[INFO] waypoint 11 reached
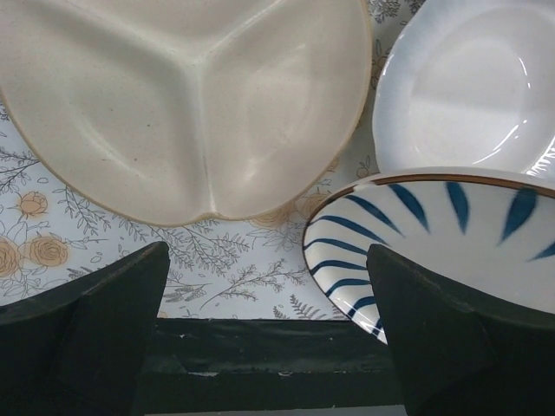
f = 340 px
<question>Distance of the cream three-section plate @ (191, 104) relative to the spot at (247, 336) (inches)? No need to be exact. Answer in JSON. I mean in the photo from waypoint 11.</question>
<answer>{"estimate_in": 9}</answer>
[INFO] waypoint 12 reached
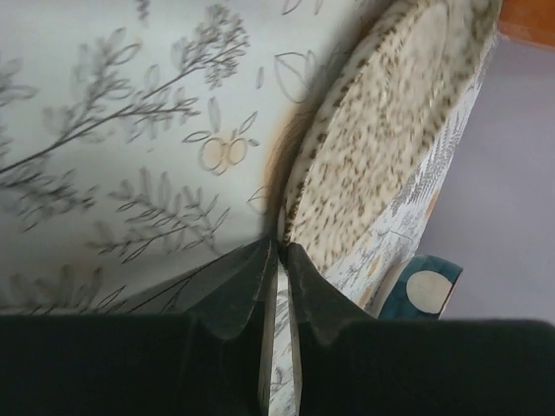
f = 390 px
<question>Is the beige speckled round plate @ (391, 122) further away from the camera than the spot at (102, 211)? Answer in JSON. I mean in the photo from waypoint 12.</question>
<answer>{"estimate": true}</answer>
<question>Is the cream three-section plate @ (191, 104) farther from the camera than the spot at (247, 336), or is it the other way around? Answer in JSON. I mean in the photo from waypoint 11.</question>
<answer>{"estimate": "spot at (247, 336)"}</answer>
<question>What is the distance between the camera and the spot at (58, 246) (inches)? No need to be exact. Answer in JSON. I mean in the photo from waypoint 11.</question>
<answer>{"estimate_in": 10}</answer>
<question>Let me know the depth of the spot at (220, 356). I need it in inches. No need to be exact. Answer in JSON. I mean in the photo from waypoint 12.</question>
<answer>{"estimate_in": 2}</answer>
